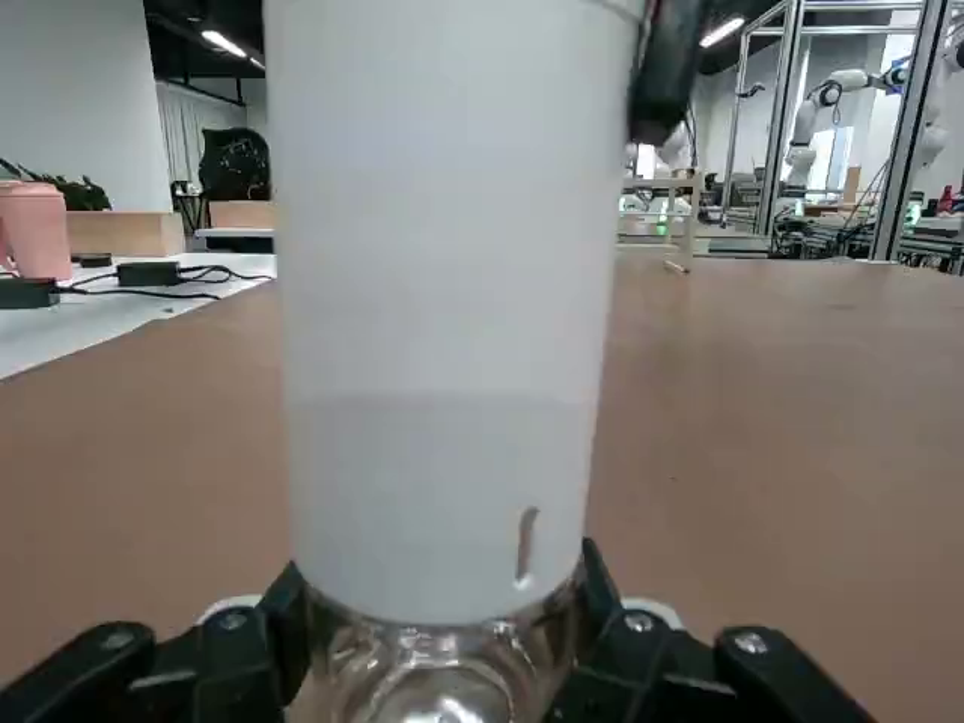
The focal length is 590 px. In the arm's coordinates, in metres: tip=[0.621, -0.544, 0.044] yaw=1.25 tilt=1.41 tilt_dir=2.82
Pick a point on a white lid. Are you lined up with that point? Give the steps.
White lid: at (445, 302)
Spot straight below the gripper: (456, 695)
Error right in the picture ≈ 0.004 m
Error up in the picture ≈ -0.047 m, after correcting for the viewing angle (in raw pixels, the point is above the landing spot)
Picture right, in the arm's axes = (cos(yaw), sin(yaw)) = (cos(1.25), sin(1.25)) = (0.315, 0.949)
Picture up, in the arm's axes = (-sin(yaw), cos(yaw)) = (-0.949, 0.315)
Move = error right × picture right + error up × picture up = 0.004 × (0.315, 0.949) + (-0.047) × (-0.949, 0.315) = (0.046, -0.011) m
New position = tip + move = (0.621, -0.544) + (0.046, -0.011) = (0.667, -0.555) m
Length of the move = √(0.046² + (-0.011)²) = 0.047 m
Lined up (within 0.02 m)? 0.047 ≥ 0.02, so no
